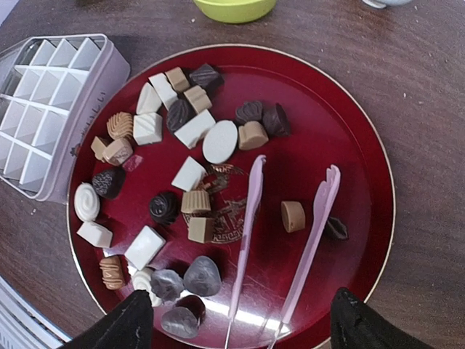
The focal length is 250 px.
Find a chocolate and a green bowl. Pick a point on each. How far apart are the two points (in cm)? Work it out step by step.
Chocolate: pixel (277, 125), depth ≈ 19.9 cm
Green bowl: pixel (228, 11), depth ≈ 21.3 cm
Gap across the image ≈ 13.1 cm
Depth gap = 21.3 − 19.9 = 1.4 cm
Distance = √(gap across the image² + depth gap²) = √(13.1² + 1.4²) = 13.2 cm
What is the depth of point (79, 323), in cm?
20.3
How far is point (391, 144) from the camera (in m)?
0.214
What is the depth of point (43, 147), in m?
0.202
